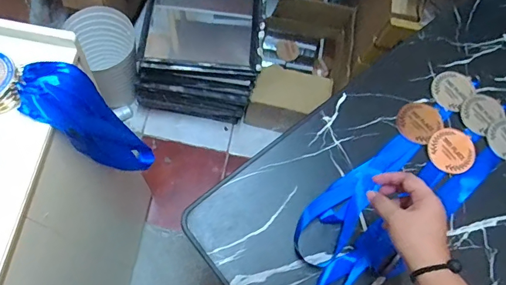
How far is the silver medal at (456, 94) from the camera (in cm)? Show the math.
Opposite edges: (468, 76), (439, 106)
Real size ~ 7.3 cm
Size in pixels = sqrt((468 - 439)**2 + (106 - 76)**2) = 42 px
Focal length ~ 420 px
Distance from the camera = focal length * real size / size in pixels = 420 * 7.3 / 42 = 73.0 cm
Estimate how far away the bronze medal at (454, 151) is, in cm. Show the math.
Opposite edges: (426, 151), (476, 151)
Real size ~ 8.2 cm
Size in pixels = 476 - 426 = 50 px
Distance from the camera = focal length * real size / size in pixels = 420 * 8.2 / 50 = 68.9 cm
